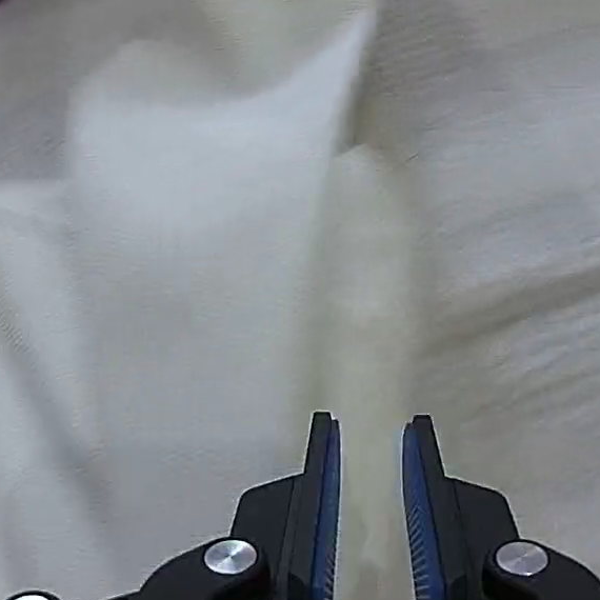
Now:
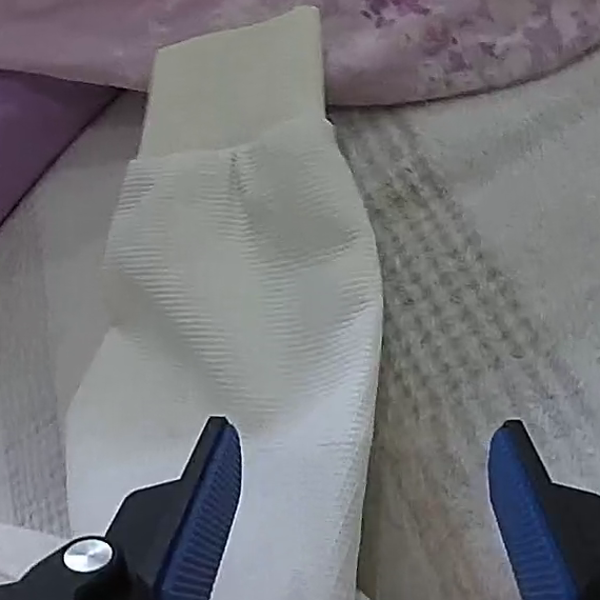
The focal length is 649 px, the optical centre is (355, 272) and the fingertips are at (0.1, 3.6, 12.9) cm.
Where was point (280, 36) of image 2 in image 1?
out of view
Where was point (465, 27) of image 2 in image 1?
out of view
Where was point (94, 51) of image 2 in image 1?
out of view
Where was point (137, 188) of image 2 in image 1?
out of view
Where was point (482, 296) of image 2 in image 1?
[445, 33]
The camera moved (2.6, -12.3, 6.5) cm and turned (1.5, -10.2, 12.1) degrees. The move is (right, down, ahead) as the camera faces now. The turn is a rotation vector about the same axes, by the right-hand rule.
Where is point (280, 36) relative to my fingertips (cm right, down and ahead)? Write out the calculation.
Match in image 1: out of view, so can't triangulate
Depth by eye ≈ 25.7 cm
Right of the camera ≈ -3.1 cm
Down from the camera ≈ -9.9 cm
Offset = (right, down, depth) − fingertips = (-3.1, -9.9, 25.7) − (0.1, 3.6, 12.9) = (-3.2, -13.5, 12.8) cm
Would closing now pinch that exact spot? no
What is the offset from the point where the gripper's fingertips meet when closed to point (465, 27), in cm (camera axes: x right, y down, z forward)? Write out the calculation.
Match in image 1: out of view, so can't triangulate
Depth by eye ≈ 22.6 cm
Right of the camera ≈ 4.1 cm
Down from the camera ≈ -9.1 cm
Offset = (right, down, depth) − fingertips = (4.1, -9.1, 22.6) − (0.1, 3.6, 12.9) = (4.0, -12.7, 9.7) cm
Would closing now pinch that exact spot? no
